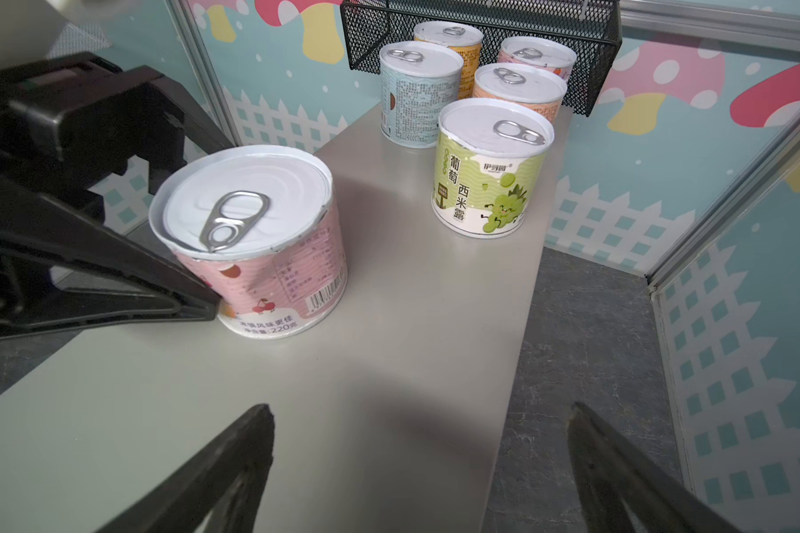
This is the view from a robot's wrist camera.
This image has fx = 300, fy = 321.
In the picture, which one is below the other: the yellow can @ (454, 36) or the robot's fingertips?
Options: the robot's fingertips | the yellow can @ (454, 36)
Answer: the robot's fingertips
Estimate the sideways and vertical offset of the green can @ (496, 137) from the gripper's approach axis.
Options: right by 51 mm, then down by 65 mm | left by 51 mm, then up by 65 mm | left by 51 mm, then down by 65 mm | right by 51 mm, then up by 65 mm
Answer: right by 51 mm, then up by 65 mm
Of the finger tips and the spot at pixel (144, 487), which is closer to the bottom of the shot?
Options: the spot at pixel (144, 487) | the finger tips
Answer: the spot at pixel (144, 487)
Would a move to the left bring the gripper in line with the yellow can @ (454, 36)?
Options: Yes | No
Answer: No
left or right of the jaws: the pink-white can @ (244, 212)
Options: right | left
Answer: left
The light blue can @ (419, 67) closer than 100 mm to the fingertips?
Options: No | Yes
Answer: No
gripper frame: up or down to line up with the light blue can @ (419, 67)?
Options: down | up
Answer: up
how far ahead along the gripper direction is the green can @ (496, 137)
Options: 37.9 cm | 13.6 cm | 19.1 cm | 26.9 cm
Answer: 13.6 cm
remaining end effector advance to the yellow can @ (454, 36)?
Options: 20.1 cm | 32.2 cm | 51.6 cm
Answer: 32.2 cm
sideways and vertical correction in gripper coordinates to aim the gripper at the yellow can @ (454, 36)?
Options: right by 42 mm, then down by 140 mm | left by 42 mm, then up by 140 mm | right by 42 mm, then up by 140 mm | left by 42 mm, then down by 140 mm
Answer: right by 42 mm, then up by 140 mm
